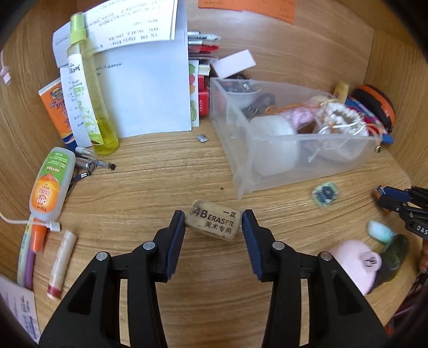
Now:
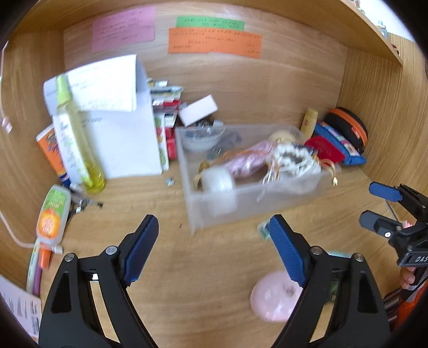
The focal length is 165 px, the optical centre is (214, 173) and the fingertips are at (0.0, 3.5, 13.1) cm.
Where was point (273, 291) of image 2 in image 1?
[349, 263]
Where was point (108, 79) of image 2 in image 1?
[141, 8]
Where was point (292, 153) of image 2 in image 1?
[342, 113]
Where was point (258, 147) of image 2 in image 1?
[306, 103]
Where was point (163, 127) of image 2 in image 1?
[196, 76]
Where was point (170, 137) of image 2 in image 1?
[203, 89]
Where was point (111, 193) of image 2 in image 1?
[126, 153]
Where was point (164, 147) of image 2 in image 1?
[195, 100]
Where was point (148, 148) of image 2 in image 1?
[178, 97]
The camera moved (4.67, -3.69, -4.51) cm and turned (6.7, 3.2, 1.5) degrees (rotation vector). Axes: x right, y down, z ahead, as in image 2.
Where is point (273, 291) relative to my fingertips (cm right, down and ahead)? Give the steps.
In image 1: (349, 263)
Lens distortion: too large to triangulate
Depth by eye ≈ 12.2 cm
Right of the camera ≈ 5.7 cm
Down from the camera ≈ 11.4 cm
Offset = (right, down, depth) - fingertips = (5.7, 11.4, 12.2) - (0.0, 3.5, 13.1) = (5.7, 7.9, -0.9) cm
Between the fingers? no
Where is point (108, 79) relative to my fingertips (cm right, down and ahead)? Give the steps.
In image 1: (141, 8)
Lens distortion: too large to triangulate
Depth by eye ≈ 14.6 cm
Right of the camera ≈ -13.0 cm
Down from the camera ≈ -11.5 cm
Offset = (right, down, depth) - fingertips = (-13.0, -11.5, 14.6) - (0.0, 3.5, 13.1) = (-13.0, -15.0, 1.5) cm
Between the fingers? no
